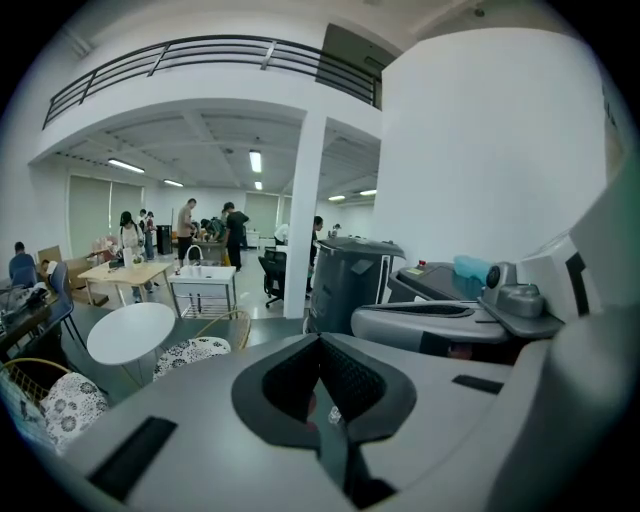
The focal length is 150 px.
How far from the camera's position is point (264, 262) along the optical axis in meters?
2.183

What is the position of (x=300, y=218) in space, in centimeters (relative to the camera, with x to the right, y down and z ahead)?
(-21.0, -41.4, 159.3)

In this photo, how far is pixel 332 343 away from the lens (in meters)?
0.089

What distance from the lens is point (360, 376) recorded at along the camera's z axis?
0.064 meters

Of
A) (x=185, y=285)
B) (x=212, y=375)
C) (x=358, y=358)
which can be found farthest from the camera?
(x=185, y=285)

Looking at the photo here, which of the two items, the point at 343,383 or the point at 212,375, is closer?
the point at 212,375

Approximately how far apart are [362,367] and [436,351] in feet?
0.138

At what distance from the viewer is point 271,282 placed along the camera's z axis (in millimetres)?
2392

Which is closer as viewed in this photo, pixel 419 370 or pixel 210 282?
pixel 419 370

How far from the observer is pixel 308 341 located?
0.093m

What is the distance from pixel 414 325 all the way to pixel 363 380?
0.041 m

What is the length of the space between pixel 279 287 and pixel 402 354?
8.065 feet

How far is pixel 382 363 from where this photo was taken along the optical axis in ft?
0.200

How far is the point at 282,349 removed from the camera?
7.7 centimetres

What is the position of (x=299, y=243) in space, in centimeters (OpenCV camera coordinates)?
(-22.7, -14.8, 165.7)

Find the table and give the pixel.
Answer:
[130, 333]

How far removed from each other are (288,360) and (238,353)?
0.090ft

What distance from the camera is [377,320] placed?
0.089 metres
